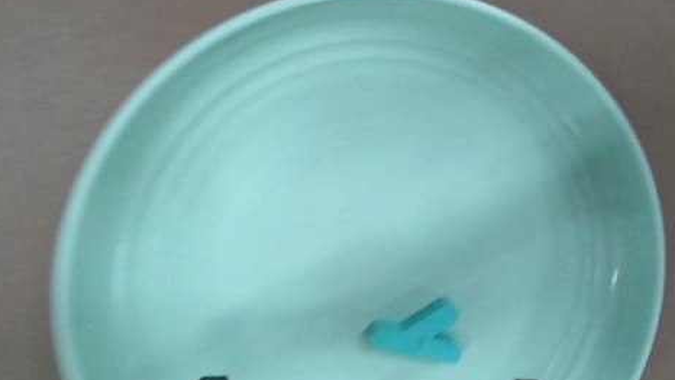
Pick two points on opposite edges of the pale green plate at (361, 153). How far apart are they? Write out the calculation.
Physical size ~ 19.6 cm
Edge pixels: (55, 263), (662, 263)
Size in the image = 662 - 55 = 607 px
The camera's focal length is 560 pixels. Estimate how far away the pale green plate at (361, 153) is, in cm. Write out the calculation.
Depth = focal length * physical size / size in the image = 560 * 19.6 / 607 = 18.1 cm
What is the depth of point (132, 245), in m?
0.176
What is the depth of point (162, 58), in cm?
18.1
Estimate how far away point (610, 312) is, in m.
0.212
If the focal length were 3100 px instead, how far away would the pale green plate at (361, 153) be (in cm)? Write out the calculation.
Depth = focal length * physical size / size in the image = 3100 * 19.6 / 607 = 100.1 cm
